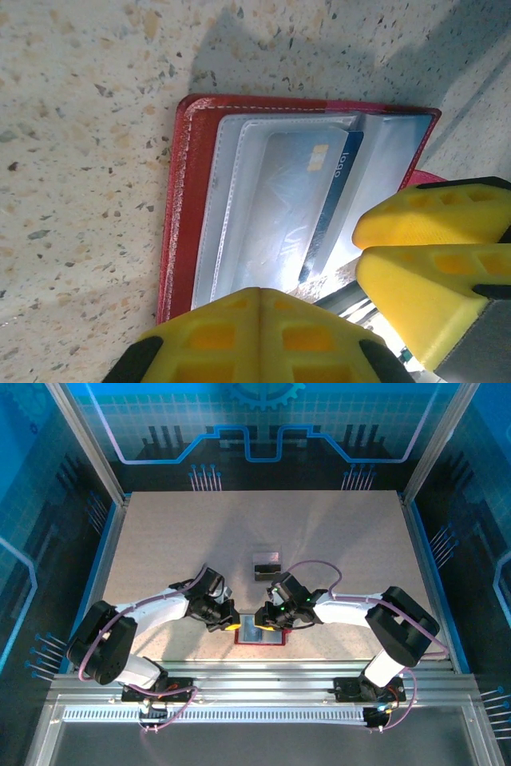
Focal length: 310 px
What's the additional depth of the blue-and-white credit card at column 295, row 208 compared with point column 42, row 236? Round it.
~5 cm.
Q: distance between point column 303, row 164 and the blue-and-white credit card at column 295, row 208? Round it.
~2 cm.
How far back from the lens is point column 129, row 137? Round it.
~8 cm.
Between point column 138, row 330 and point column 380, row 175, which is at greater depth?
Point column 380, row 175.
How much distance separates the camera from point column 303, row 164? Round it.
~12 cm.
